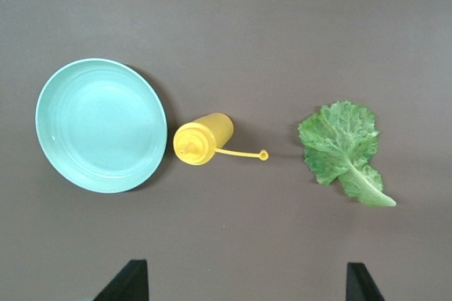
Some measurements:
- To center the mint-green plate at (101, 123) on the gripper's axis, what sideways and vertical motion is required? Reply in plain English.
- Shift 247 mm to the left and 53 mm up.
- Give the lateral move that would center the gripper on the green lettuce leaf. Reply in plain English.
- Estimate: 109 mm to the right.
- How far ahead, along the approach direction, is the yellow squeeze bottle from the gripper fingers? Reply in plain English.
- It's 207 mm.
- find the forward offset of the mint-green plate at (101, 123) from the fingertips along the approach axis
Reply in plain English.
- 362 mm more.
